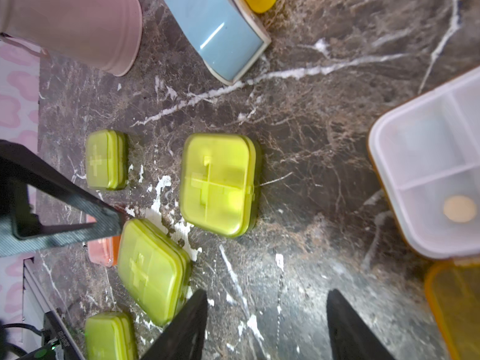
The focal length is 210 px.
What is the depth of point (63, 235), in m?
0.133
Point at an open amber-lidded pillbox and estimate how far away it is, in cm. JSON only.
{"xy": [471, 151], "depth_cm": 8.3}
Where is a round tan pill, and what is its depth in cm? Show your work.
Position in the image: (459, 208)
Edge pixels: (460, 195), (460, 223)
Apparent span = 223 − 195 = 28 px
Actual span ≈ 1.1 cm
Distance = focal length × actual span ÷ apparent span = 210 × 1.1 ÷ 28 = 8.3 cm
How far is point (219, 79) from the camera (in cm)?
14.2
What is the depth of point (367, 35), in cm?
11.8
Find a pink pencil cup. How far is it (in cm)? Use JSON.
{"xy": [67, 29], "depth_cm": 20.0}
